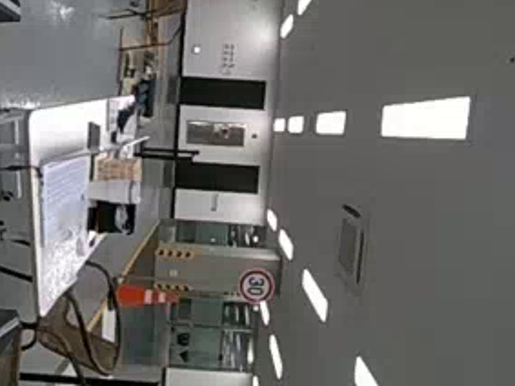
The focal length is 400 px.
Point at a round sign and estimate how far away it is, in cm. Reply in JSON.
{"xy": [259, 284], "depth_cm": 491.0}
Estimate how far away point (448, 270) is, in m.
2.511
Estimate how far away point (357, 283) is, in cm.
398.3
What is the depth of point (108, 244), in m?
4.977
